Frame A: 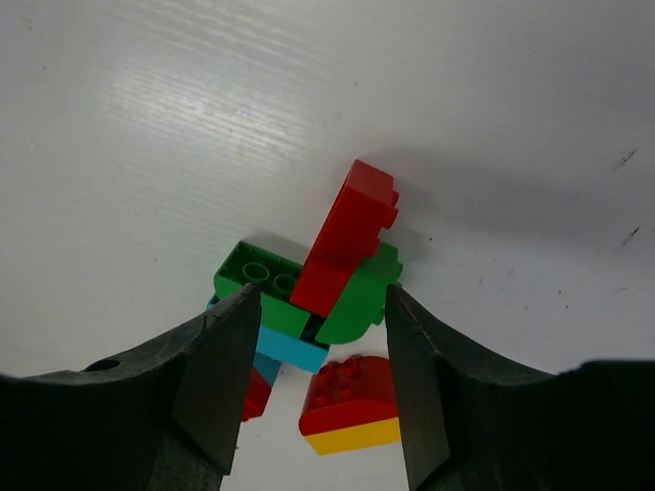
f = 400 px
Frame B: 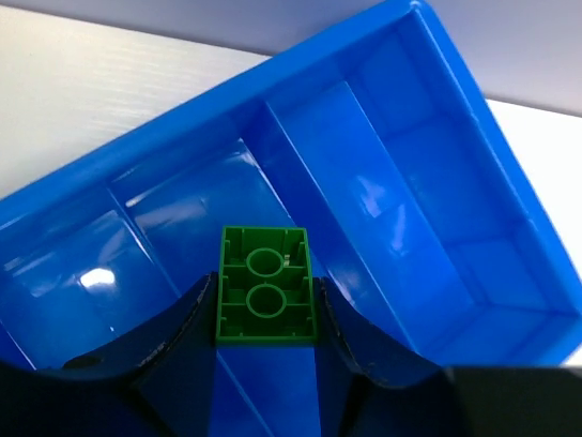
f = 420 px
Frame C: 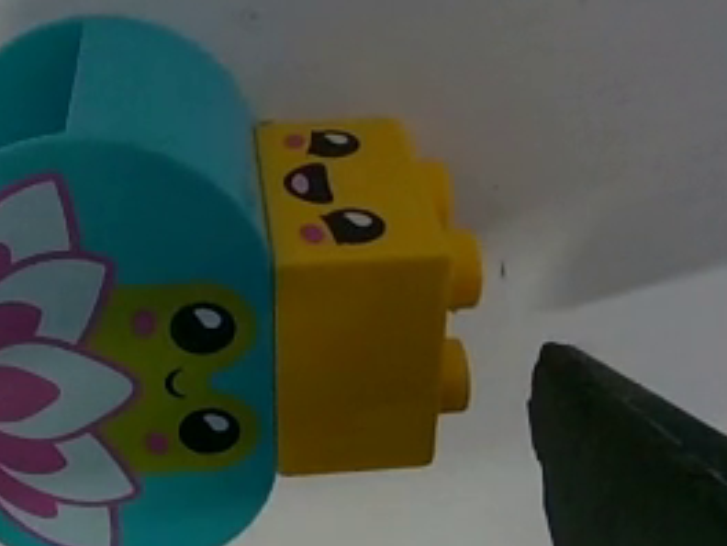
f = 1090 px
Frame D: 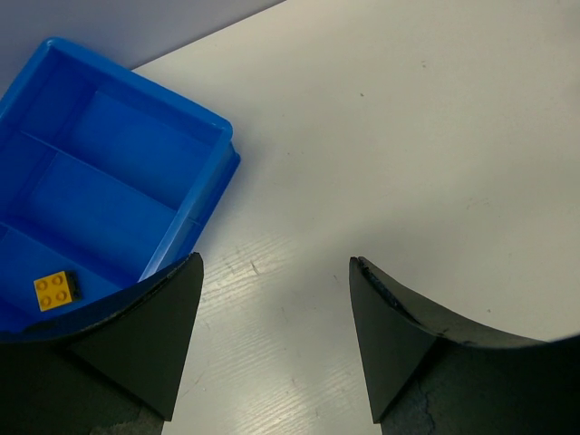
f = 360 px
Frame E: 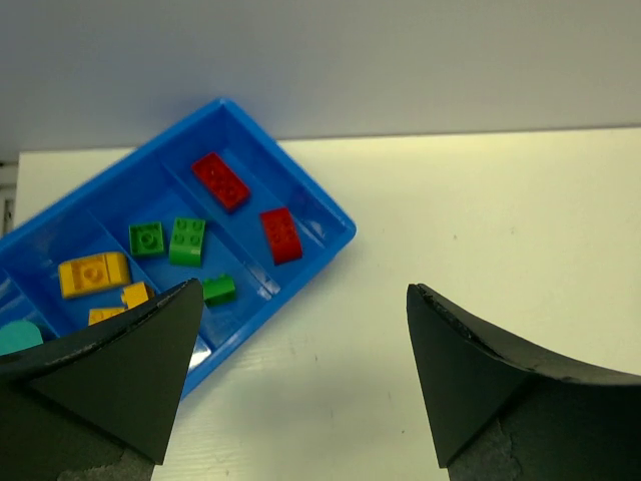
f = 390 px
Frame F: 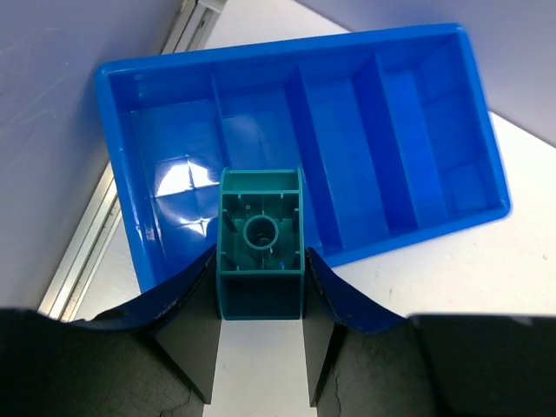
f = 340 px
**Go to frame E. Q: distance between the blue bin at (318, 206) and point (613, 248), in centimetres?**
41.3

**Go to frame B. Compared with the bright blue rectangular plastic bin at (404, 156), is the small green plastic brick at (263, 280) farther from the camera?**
no

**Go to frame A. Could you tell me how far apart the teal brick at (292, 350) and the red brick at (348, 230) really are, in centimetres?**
7.6

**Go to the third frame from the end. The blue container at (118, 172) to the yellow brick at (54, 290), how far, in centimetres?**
13.4

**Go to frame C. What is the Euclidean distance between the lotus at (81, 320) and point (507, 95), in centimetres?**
6.1

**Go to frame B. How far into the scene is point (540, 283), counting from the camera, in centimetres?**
22.9

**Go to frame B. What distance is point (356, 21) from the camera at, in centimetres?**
19.3

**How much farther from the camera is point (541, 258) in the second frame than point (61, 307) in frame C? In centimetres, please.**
10.7

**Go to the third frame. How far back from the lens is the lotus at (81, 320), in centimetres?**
11.3

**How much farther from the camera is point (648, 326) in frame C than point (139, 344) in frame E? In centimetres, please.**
6.6

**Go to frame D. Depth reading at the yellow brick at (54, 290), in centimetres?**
34.5

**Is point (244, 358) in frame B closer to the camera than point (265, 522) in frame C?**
no

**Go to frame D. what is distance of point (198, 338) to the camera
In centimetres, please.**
36.4

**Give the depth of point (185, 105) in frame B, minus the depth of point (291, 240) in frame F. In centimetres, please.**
2.8

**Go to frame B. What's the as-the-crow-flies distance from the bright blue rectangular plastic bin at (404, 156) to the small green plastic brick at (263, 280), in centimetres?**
16.5

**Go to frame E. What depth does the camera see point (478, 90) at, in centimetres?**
45.8

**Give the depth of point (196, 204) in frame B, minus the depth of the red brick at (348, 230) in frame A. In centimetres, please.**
8.2

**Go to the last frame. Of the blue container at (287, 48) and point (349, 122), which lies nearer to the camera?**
blue container at (287, 48)

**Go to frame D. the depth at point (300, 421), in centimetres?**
35.2

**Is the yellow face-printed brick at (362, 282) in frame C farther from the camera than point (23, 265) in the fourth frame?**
no

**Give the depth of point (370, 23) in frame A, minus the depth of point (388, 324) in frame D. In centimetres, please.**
5.4

